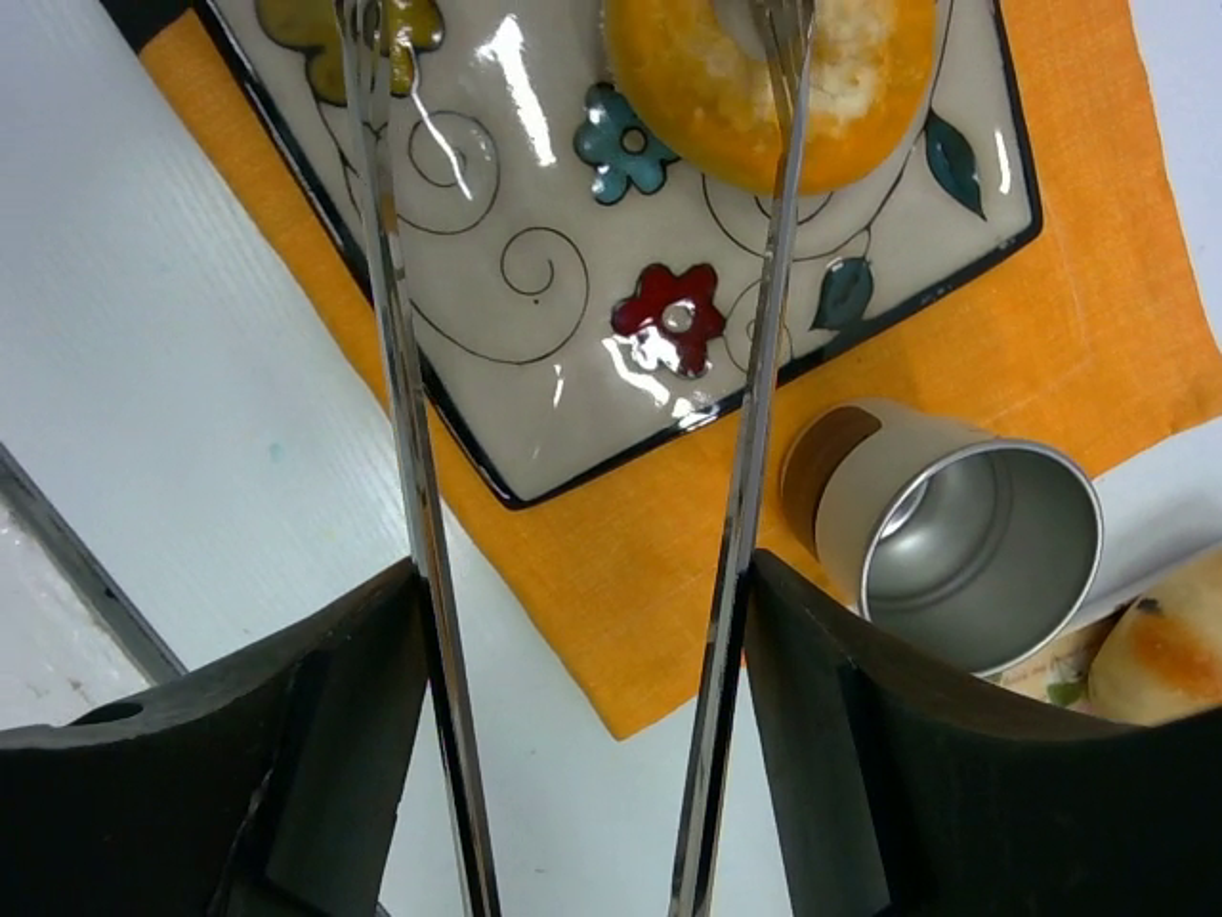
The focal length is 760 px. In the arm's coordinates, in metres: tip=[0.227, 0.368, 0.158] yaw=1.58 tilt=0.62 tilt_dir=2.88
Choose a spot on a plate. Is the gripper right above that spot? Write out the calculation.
Plate: pixel (573, 258)
Going straight down, the gripper lands at: (538, 432)
Gap right in the picture ≈ 0.014 m
Gap up in the picture ≈ 0.056 m
Picture right, in the arm's axes = (cos(yaw), sin(yaw)) = (cos(1.58), sin(1.58)) = (-0.009, 1.000)
Picture up, in the arm's axes = (-sin(yaw), cos(yaw)) = (-1.000, -0.009)
Move = gap right × picture right + gap up × picture up = 0.014 × (-0.009, 1.000) + 0.056 × (-1.000, -0.009) = (-0.056, 0.013) m
Target = tip + move = (0.227, 0.368) + (-0.056, 0.013) = (0.171, 0.381) m
Length of the move = √((-0.056)² + 0.013²) = 0.057 m
Lined up (within 0.02 m)? 0.057 ≥ 0.02, so no
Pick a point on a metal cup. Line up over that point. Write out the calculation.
Metal cup: pixel (974, 554)
Going straight down, the gripper lands at: (538, 432)
Gap right in the picture ≈ 0.150 m
Gap up in the picture ≈ -0.045 m
Picture right, in the arm's axes = (cos(yaw), sin(yaw)) = (cos(1.58), sin(1.58)) = (-0.009, 1.000)
Picture up, in the arm's axes = (-sin(yaw), cos(yaw)) = (-1.000, -0.009)
Move = gap right × picture right + gap up × picture up = 0.150 × (-0.009, 1.000) + (-0.045) × (-1.000, -0.009) = (0.044, 0.150) m
Target = tip + move = (0.227, 0.368) + (0.044, 0.150) = (0.271, 0.518) m
Length of the move = √(0.044² + 0.150²) = 0.156 m
Already lined up (within 0.02 m)? 0.156 ≥ 0.02, so no
